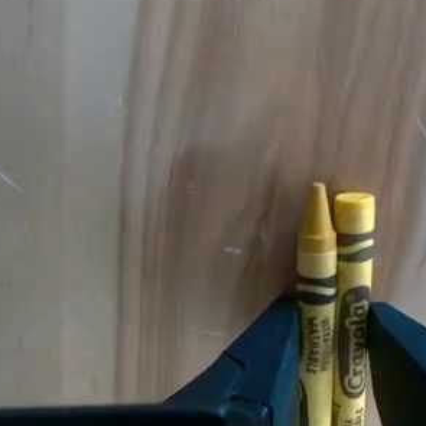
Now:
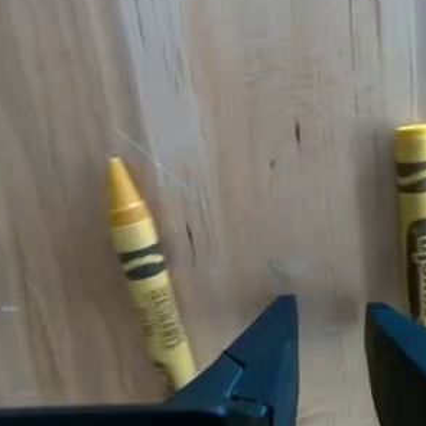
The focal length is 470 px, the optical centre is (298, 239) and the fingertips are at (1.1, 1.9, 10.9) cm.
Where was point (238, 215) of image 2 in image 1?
out of view
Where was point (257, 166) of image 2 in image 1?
out of view
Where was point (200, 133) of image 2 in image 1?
out of view
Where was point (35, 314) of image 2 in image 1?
[256, 258]
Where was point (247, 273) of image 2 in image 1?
out of view
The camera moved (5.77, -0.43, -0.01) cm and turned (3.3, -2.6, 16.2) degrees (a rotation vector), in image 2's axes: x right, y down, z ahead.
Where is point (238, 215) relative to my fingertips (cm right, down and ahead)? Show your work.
In image 1: out of view, so can't triangulate
Depth ≈ 10.3 cm
Right of the camera = (x - centre x) * depth / focal length = (238 - 298) * 10.3 / 470 = -1.3 cm
Down from the camera = (y - centre y) * depth / focal length = (215 - 239) * 10.3 / 470 = -0.5 cm
Offset = (right, down, depth) - fingertips = (-1.3, -0.5, 10.3) - (1.1, 1.9, 10.9) = (-2.4, -2.4, -0.6) cm
Between the fingers? no
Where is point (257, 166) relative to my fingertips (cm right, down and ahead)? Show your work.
In image 1: out of view, so can't triangulate
Depth ≈ 10.0 cm
Right of the camera = (x - centre x) * depth / focal length = (257 - 298) * 10.0 / 470 = -0.9 cm
Down from the camera = (y - centre y) * depth / focal length = (166 - 239) * 10.0 / 470 = -1.6 cm
Offset = (right, down, depth) - fingertips = (-0.9, -1.6, 10.0) - (1.1, 1.9, 10.9) = (-2.0, -3.5, -0.9) cm
Between the fingers? no
